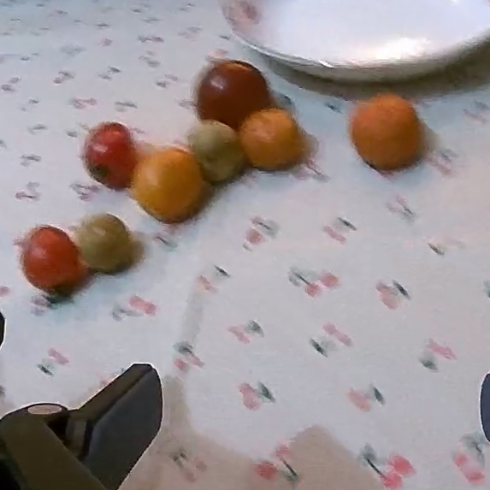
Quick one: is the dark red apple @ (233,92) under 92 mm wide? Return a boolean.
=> true
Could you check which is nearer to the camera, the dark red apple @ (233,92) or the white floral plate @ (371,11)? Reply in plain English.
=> I'd say the dark red apple.
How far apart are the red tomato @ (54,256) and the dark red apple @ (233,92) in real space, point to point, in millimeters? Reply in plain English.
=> roughly 122 mm
